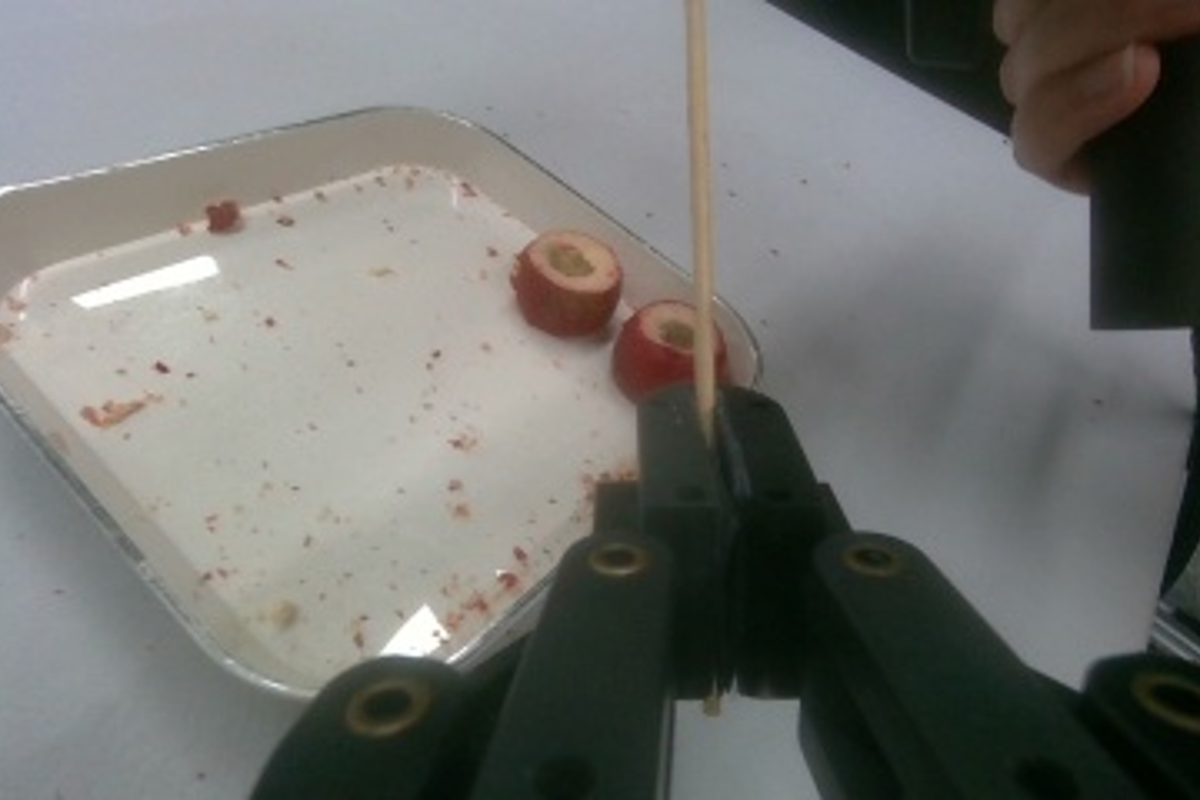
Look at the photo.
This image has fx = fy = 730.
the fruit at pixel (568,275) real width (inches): 1.2
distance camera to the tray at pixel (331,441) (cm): 16.0
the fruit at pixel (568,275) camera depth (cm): 19.8
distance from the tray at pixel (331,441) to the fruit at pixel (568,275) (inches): 3.0
